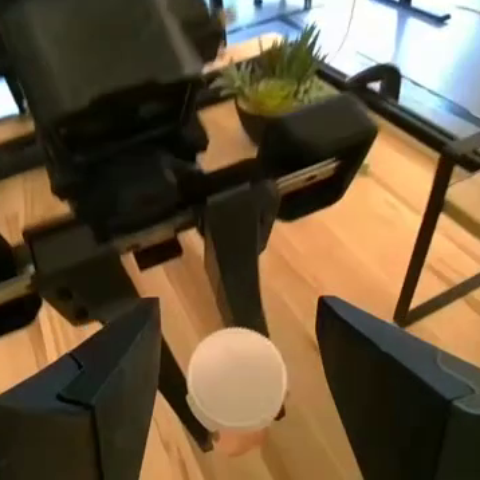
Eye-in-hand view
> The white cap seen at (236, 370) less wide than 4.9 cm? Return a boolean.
true
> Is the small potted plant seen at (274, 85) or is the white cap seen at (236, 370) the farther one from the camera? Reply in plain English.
Between the white cap seen at (236, 370) and the small potted plant seen at (274, 85), the one that lies farther from the camera is the small potted plant.
